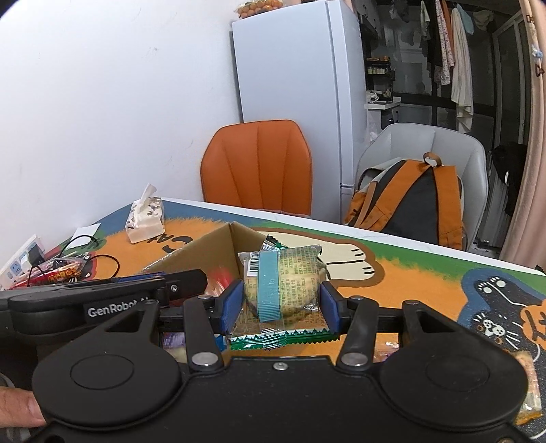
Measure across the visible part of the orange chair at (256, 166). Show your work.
Real size ≈ 47.2 cm
Edges: (200, 165), (312, 168)
Size in pixels = √((312 - 200)² + (168 - 165)²) = 112 px
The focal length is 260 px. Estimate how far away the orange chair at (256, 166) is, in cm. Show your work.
Depth = focal length × real size / size in pixels = 260 × 47.2 / 112 = 109.6 cm
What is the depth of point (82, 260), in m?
0.446
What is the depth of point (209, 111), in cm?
102.7
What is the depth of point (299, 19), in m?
0.809
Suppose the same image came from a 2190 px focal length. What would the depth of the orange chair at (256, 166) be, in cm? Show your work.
Depth = focal length × real size / size in pixels = 2190 × 47.2 / 112 = 922.9 cm
